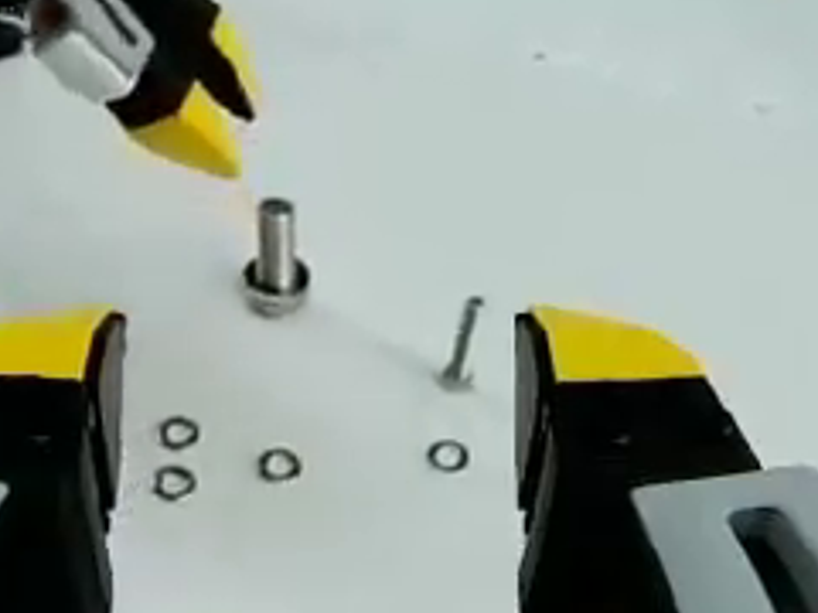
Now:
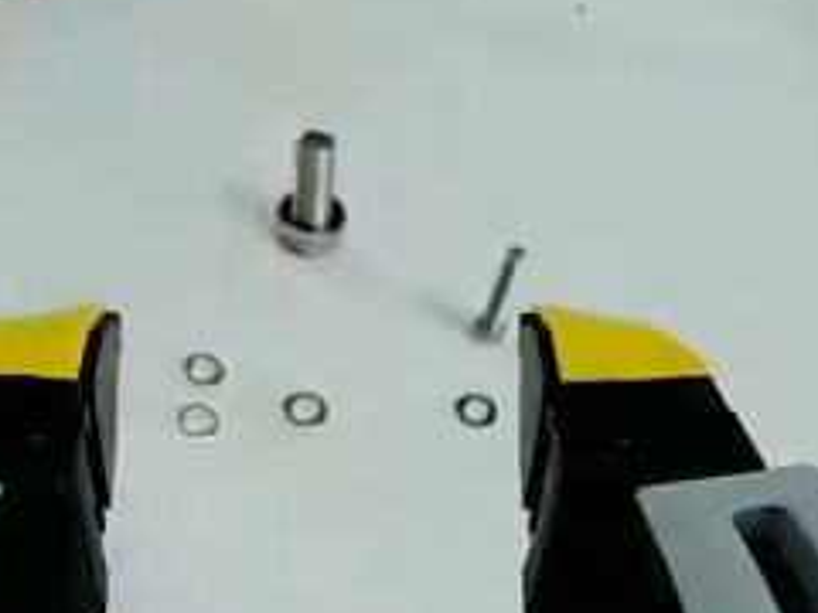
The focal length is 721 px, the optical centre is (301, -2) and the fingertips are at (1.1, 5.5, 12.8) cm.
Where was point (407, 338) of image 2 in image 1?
[377, 390]
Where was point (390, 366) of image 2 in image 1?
[361, 418]
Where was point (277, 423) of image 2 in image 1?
[253, 481]
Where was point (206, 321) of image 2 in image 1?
[179, 385]
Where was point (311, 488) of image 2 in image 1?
[290, 541]
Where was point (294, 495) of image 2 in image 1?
[274, 549]
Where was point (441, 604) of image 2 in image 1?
out of view
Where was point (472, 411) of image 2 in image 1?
[444, 457]
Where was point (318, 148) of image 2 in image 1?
[278, 213]
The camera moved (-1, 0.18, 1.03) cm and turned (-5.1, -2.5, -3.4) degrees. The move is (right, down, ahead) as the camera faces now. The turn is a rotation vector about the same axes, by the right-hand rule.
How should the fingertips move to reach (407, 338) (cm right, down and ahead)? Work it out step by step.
In image 1: (377, 390)
Lens distortion: too large to triangulate
Depth by eye ~ 31.2 cm
Right of the camera ~ 5.0 cm
Down from the camera ~ 16.2 cm
Offset = (right, down, depth) - fingertips = (5.0, 16.2, 31.2) - (1.1, 5.5, 12.8) = (3.9, 10.7, 18.4) cm
Is that point where the fingertips would close? no
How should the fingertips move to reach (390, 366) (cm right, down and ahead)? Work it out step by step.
In image 1: (361, 418)
Lens distortion: too large to triangulate
Depth by eye ~ 29.7 cm
Right of the camera ~ 4.1 cm
Down from the camera ~ 16.8 cm
Offset = (right, down, depth) - fingertips = (4.1, 16.8, 29.7) - (1.1, 5.5, 12.8) = (3.0, 11.3, 16.9) cm
Is that point where the fingertips would close? no
